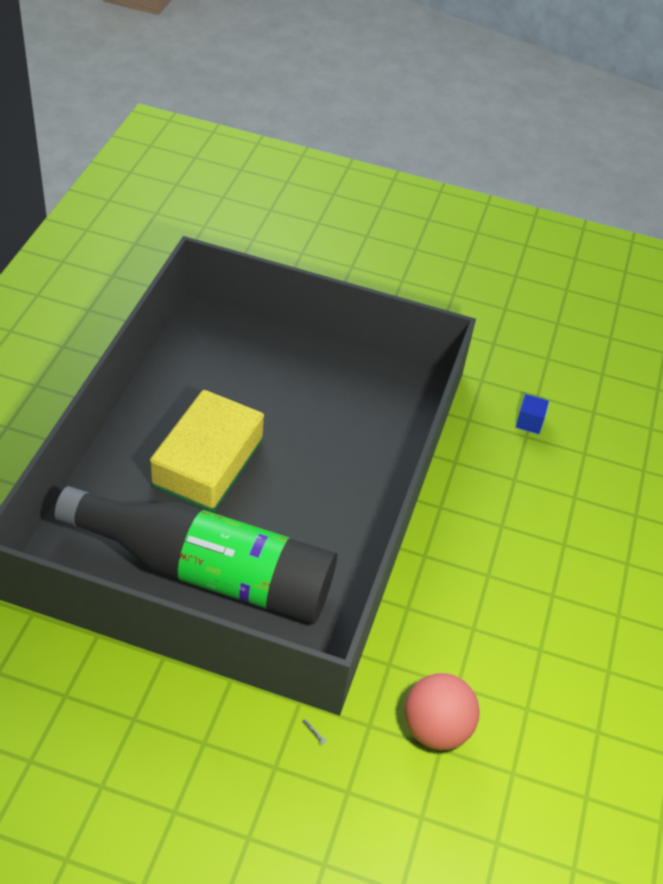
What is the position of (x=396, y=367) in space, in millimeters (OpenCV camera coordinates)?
(65, -74, 1132)

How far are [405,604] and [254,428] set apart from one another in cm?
20.6

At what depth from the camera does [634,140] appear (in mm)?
3014

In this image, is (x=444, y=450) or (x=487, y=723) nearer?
(x=487, y=723)

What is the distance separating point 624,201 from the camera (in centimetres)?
283.2

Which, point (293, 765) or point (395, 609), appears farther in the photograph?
point (395, 609)

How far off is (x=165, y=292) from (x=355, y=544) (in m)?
0.32

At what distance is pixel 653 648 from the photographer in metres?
0.95

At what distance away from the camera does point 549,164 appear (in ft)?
9.54

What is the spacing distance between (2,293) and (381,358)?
390 mm

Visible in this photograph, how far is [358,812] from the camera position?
832 millimetres

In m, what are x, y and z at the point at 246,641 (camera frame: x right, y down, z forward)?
(-0.063, 0.148, 0.845)

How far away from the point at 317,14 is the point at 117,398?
100.02 inches

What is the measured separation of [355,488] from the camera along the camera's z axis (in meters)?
1.03

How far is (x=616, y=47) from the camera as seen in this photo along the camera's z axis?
3.17 m

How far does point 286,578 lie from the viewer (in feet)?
2.93

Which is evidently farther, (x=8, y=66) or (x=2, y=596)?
(x=8, y=66)
